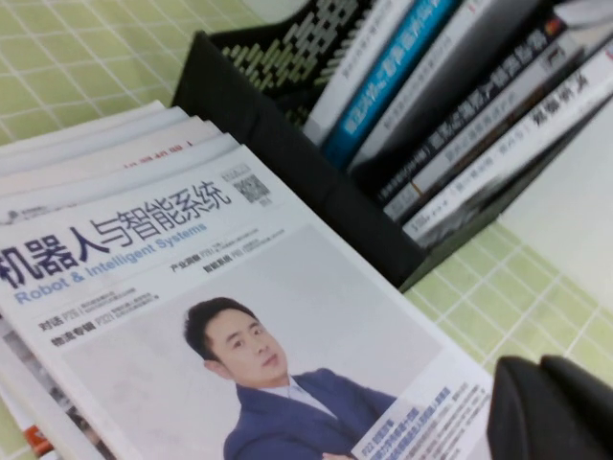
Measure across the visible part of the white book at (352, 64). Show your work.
Physical size ~ 2.1 cm
Edge pixels: (343, 58), (367, 74)
Apparent size = sqrt((367 - 343)**2 + (74 - 58)**2) = 29 px
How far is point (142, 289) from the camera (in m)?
0.326
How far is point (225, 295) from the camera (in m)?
0.340
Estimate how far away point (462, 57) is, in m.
0.393
